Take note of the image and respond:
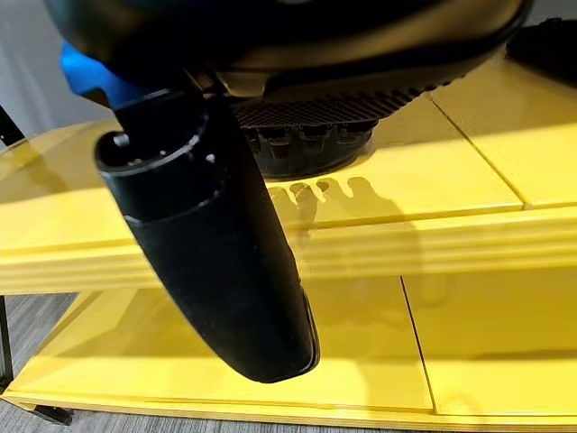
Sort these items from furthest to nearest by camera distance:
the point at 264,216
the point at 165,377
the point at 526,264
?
the point at 165,377, the point at 526,264, the point at 264,216

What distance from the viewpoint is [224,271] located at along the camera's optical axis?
0.06 metres

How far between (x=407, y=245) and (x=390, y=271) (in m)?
0.03

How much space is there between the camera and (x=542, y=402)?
41.3 centimetres

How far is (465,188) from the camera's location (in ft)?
0.65

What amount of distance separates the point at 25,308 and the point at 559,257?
1.40 m

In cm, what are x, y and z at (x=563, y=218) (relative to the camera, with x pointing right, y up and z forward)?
(16.9, 0.4, 16.4)

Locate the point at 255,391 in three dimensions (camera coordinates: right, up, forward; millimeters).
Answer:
(-60, -308, 500)

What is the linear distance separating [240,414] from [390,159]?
50.2 cm

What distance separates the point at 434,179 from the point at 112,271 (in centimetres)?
27.9

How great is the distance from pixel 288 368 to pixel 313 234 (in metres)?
0.12

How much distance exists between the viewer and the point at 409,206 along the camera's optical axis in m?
0.20

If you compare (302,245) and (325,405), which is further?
(325,405)

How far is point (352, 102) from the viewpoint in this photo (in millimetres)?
65

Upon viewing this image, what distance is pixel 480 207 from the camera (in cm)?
18.2

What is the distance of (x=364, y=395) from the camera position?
1.534ft

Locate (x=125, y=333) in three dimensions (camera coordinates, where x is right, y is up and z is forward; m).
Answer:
(-0.392, -0.262, 0.655)

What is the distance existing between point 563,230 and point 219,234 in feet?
0.71

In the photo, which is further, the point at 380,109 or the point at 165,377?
the point at 165,377

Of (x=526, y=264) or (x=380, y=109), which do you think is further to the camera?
(x=526, y=264)

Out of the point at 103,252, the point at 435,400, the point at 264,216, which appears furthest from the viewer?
the point at 435,400

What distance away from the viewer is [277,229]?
7.3 centimetres

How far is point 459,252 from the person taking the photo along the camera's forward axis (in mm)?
186
